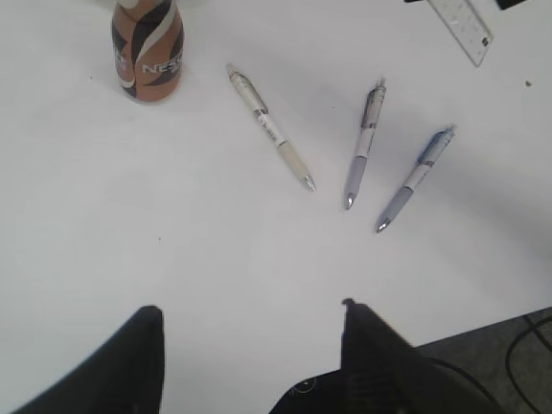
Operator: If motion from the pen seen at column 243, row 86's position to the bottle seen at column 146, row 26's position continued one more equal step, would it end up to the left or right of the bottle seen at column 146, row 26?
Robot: Left.
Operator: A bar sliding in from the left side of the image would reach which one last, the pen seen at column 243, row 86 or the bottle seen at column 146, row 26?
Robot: The pen.
